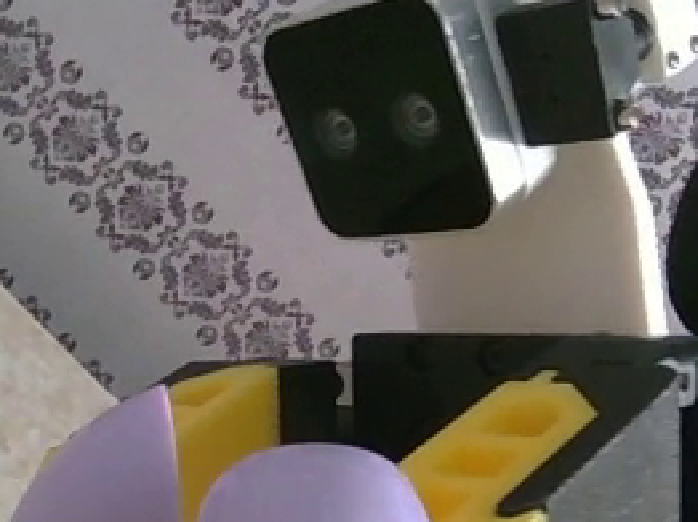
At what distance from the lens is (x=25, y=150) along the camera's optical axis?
26.60 inches

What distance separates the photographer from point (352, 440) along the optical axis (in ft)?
0.666

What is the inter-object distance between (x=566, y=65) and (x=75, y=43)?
53.5 cm

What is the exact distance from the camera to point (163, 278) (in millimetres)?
686

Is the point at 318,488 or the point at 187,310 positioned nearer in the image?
the point at 318,488

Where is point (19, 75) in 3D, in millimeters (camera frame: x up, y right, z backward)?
(115, -206, -664)

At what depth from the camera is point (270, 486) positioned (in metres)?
0.081

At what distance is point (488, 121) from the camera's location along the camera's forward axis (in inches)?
6.76

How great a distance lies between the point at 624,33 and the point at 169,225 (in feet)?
1.728

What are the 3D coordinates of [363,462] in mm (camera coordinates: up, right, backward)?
(-16, 1, -84)

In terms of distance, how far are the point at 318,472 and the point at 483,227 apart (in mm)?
101

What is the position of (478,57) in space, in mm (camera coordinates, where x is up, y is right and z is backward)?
(32, 20, -171)

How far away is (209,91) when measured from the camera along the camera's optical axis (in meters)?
0.654

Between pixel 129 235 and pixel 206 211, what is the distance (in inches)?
2.15

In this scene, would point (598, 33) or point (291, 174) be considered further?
point (291, 174)

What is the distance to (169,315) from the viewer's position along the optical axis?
0.692m

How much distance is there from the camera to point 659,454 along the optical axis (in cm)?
13.4

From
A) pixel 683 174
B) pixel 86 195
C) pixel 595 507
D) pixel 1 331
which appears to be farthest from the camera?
pixel 86 195

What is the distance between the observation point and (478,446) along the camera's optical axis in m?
0.135

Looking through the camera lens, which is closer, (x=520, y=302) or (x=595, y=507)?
(x=595, y=507)

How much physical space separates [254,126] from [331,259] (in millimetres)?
96

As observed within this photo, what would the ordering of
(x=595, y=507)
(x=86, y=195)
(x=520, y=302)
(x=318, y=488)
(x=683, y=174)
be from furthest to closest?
(x=86, y=195), (x=683, y=174), (x=520, y=302), (x=595, y=507), (x=318, y=488)

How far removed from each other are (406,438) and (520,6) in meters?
0.079
